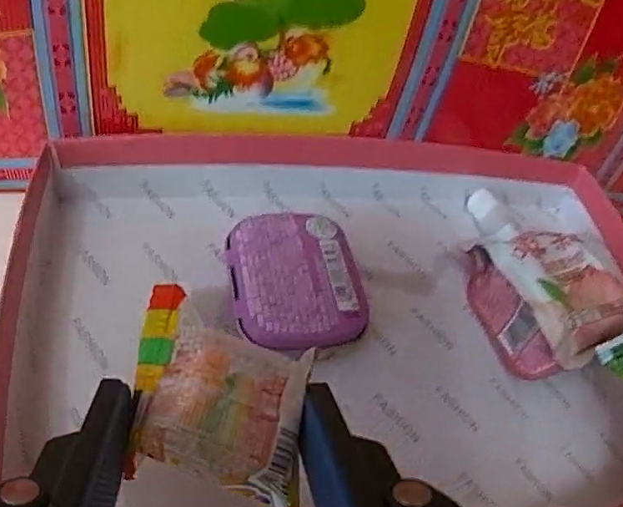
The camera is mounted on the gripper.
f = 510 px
Input: What's the distance from my viewpoint to the point at (62, 58)?
A) 6.5 inches
B) 3.6 inches
C) 20.4 inches
D) 11.5 inches
Output: A
Input: Give the depth of the point at (350, 3) relative to the camera.
A) 4.1 inches
B) 6.8 inches
Output: B
Input: How far does the point at (431, 273) lie from the point of view of this shot?
A) 8.8 inches
B) 4.2 inches
Output: A
Input: What's nearer the camera in this picture, the point at (610, 146) or the point at (472, 415)?
A) the point at (472, 415)
B) the point at (610, 146)
Output: A
Input: Give me the depth of the point at (253, 335).
A) 14.1 inches
B) 6.7 inches
C) 29.5 inches
Output: B
Input: Let me know the depth of the point at (65, 124).
A) 7.4 inches
B) 3.9 inches
C) 2.1 inches
D) 13.8 inches
Output: A
